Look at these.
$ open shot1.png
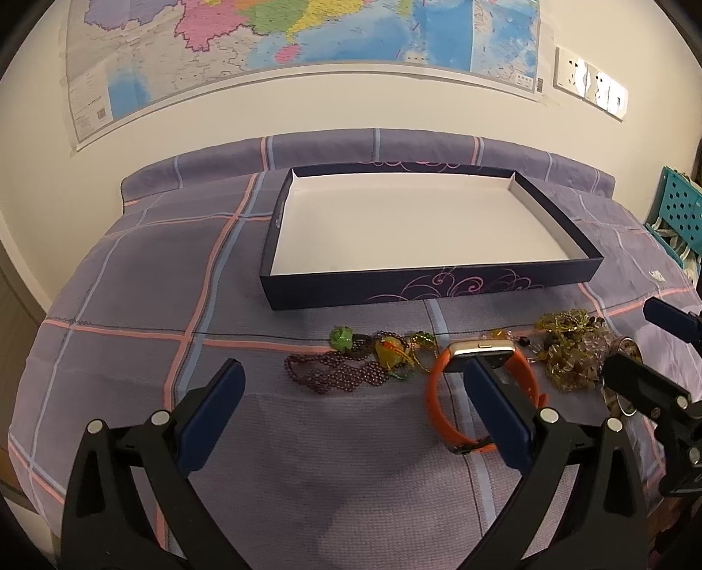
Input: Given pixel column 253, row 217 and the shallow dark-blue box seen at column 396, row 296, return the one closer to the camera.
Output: The shallow dark-blue box seen at column 396, row 296 is nearer.
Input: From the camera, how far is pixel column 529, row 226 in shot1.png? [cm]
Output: Close to 25.4cm.
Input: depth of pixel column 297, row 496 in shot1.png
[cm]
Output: About 9.8cm from the camera.
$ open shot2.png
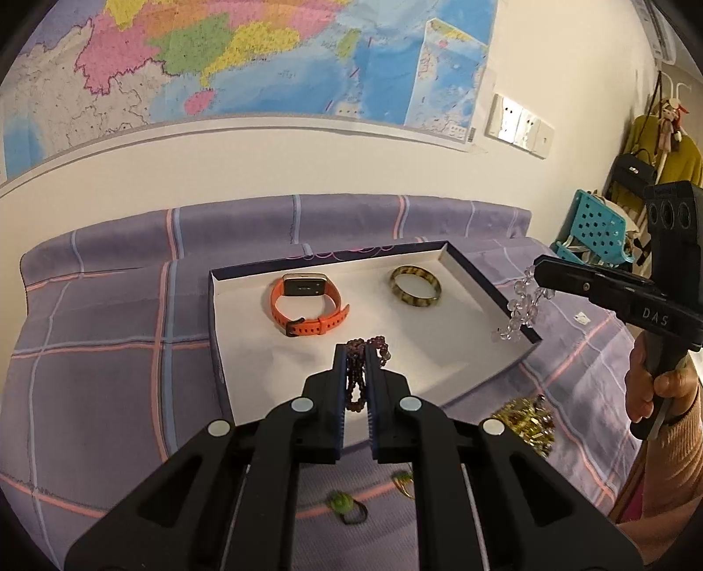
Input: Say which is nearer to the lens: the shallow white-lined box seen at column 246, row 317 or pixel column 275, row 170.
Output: Pretty sure it's the shallow white-lined box seen at column 246, row 317.
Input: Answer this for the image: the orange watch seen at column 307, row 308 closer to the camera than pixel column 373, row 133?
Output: yes
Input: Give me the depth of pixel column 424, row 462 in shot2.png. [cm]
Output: It's roughly 5.4cm from the lens.
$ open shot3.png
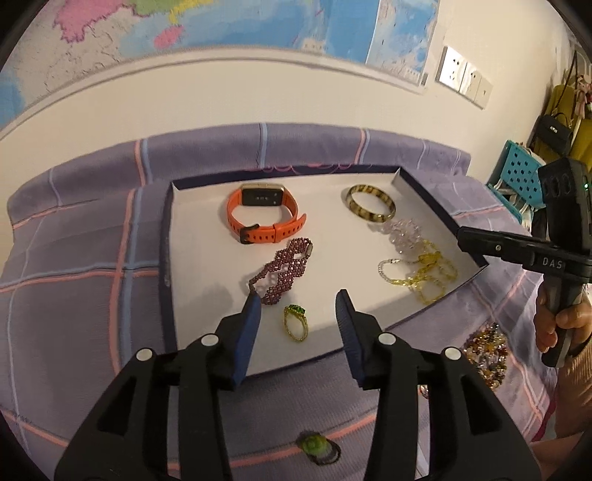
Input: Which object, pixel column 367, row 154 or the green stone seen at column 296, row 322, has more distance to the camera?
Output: That's pixel column 367, row 154.
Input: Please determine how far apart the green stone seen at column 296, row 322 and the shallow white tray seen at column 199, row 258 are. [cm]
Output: That's roughly 9.3cm.
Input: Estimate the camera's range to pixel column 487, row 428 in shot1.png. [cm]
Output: I'd say 8.0cm.
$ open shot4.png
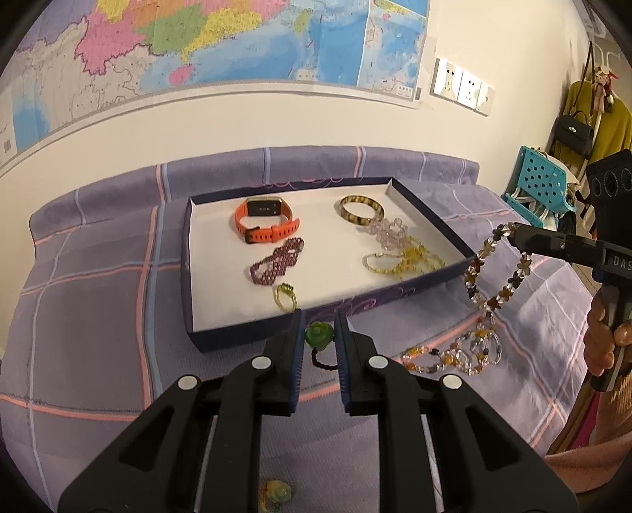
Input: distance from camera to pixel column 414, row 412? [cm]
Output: Maybe 5.3cm.
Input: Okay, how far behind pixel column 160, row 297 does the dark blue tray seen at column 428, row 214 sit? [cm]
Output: The dark blue tray seen at column 428, row 214 sits 11.9cm further back.
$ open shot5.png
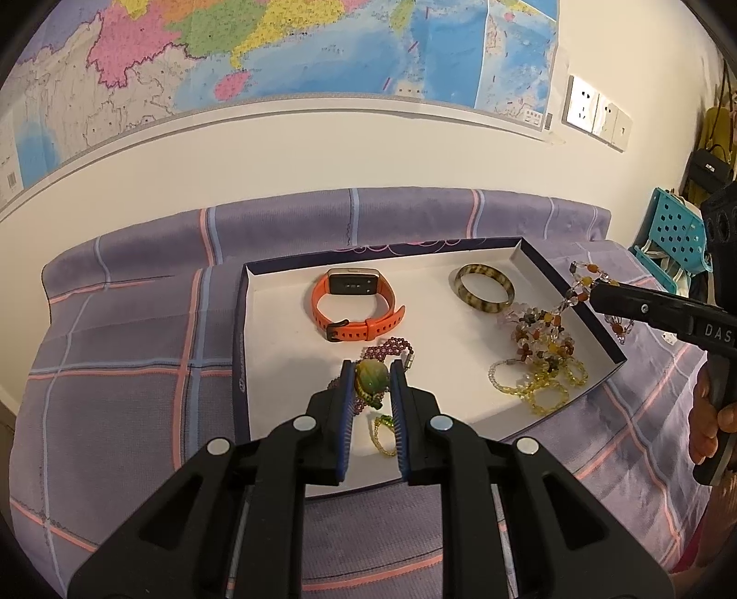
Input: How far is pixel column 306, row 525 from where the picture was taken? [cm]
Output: 11.3cm.
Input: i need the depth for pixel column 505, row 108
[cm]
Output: Somewhere near 27.8cm.
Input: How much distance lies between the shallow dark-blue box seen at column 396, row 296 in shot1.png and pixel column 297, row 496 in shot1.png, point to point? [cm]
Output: My estimate is 13.6cm.
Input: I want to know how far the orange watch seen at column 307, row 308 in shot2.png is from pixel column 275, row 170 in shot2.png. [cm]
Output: Approximately 18.9cm.
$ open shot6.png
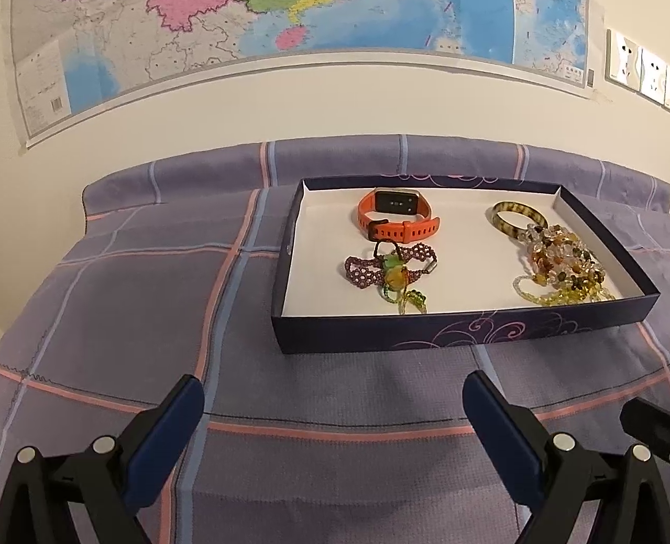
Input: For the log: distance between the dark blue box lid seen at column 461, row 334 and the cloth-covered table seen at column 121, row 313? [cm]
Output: Best guess: 24.1cm.
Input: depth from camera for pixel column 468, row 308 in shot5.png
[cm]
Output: Maybe 24.1cm.
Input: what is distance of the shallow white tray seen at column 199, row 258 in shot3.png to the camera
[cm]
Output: Estimated at 17.4cm.
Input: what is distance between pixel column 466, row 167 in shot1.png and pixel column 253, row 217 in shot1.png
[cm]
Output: Straight line: 26.1cm.
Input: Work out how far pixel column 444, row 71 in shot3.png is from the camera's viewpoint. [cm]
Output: It's 28.4cm away.
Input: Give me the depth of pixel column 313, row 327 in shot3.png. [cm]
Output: About 15.2cm.
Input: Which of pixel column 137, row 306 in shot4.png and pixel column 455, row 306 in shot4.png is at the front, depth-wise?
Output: Pixel column 137, row 306 in shot4.png, I think.
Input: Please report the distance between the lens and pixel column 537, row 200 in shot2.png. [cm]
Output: Around 57.8cm.
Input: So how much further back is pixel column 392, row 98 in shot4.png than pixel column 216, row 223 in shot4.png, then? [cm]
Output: It's 9.9cm deeper.
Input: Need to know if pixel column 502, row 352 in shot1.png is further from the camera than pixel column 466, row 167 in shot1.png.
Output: no
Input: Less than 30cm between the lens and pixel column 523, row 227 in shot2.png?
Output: no
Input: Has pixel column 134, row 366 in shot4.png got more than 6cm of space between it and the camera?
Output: yes
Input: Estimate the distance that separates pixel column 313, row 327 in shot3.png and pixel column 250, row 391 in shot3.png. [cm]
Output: ~6.3cm
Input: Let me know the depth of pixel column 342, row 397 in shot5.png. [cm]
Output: Roughly 9.3cm from the viewpoint.
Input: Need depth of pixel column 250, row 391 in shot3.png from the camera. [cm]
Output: I'd estimate 11.5cm.
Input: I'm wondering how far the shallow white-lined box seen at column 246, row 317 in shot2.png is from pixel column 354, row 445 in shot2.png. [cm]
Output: Around 14.5cm, point to point.
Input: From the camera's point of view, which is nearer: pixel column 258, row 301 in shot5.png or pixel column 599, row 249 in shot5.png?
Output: Closer: pixel column 258, row 301 in shot5.png
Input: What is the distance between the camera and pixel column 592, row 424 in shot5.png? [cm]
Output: Looks like 15.8cm.
